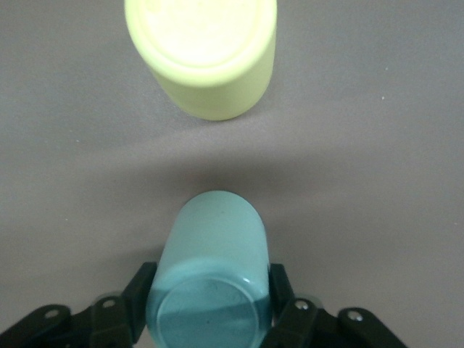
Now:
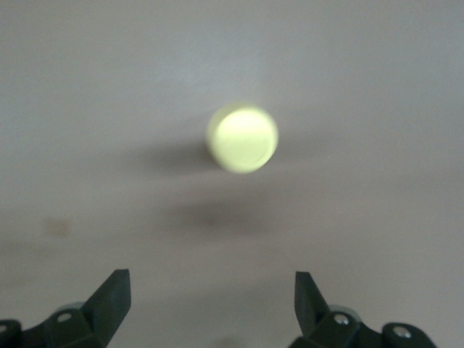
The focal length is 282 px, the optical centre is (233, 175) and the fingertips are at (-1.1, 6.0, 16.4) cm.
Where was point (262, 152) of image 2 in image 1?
[244, 33]
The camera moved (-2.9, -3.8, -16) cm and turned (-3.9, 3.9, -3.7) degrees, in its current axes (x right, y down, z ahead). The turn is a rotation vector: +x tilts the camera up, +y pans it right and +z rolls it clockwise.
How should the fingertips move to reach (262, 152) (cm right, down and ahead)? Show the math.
In image 1: (244, 33)
Lens distortion: small
Corrected for the turn = (244, 33) rotated by (3.9, -3.9, 3.7) degrees = (235, 9)
Shift in y = 9 - 152 = -143 px
Pixels from centre = 9 - 175 = -166 px
Depth = (focal length * move down - pixels from centre * move ahead) / shift = (282 * (-3.8) - (-166) * (-16)) / (-143) = (-1071.6 - 2656) / (-143) = -3727.6 / (-143) = 26.1 cm
Right of the camera = (x - centre x) * depth / focal length = (262 - 233) * 26.1 / 282 = 2.7 cm
Down from the camera = (y - centre y) * depth / focal length = (152 - 175) * 26.1 / 282 = -2.1 cm
From the fingertips = (right, down, depth) - fingertips = (2.7, -2.1, 26.1) - (-1.1, 6.0, 16.4) = (3.8, -8.1, 9.7) cm
If I closed now, would that point be between the fingertips? no
